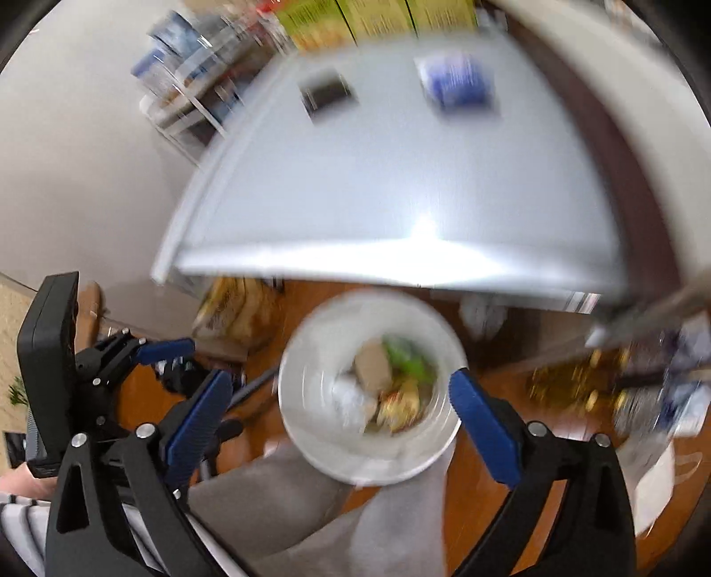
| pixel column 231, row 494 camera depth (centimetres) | 25.4 |
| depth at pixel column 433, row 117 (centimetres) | 19.4 |
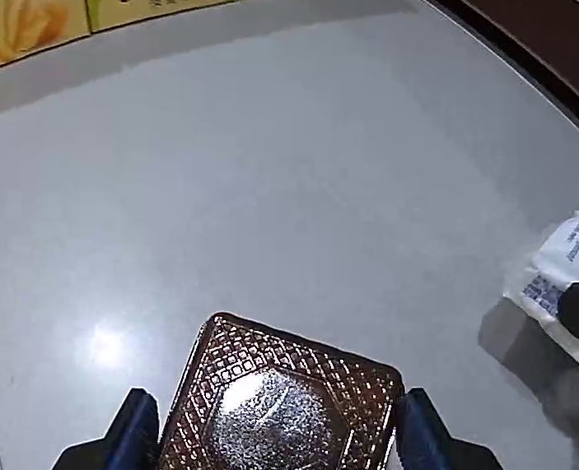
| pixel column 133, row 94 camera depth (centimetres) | 25.5 |
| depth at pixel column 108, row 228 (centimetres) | 20.0 |
